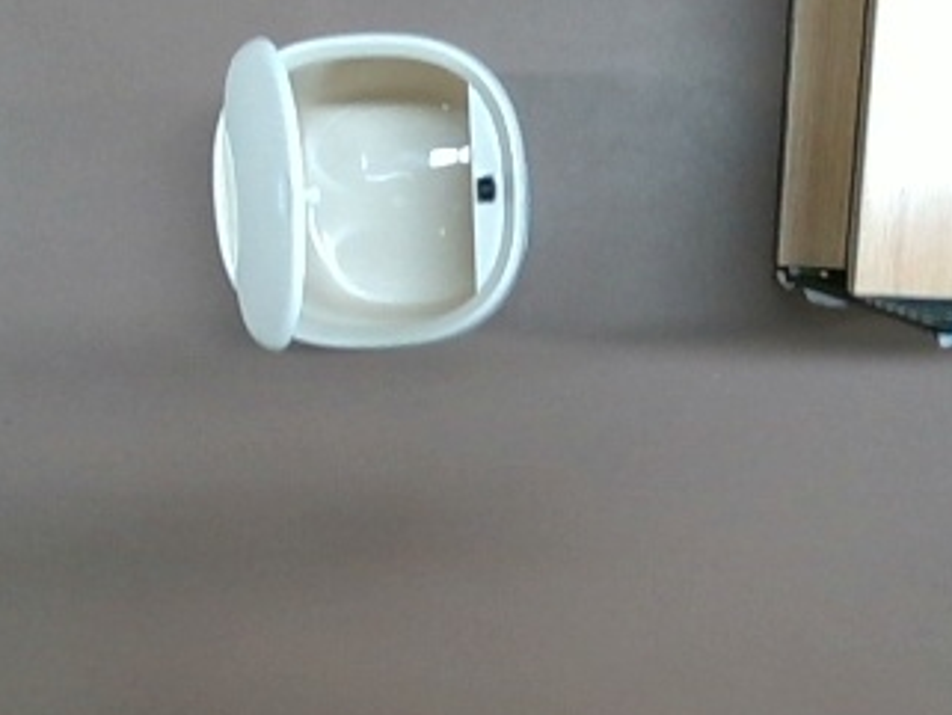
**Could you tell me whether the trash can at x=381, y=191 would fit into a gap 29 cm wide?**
yes

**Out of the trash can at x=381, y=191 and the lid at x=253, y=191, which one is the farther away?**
trash can

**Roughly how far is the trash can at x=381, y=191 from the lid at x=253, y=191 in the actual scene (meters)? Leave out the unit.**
0.144

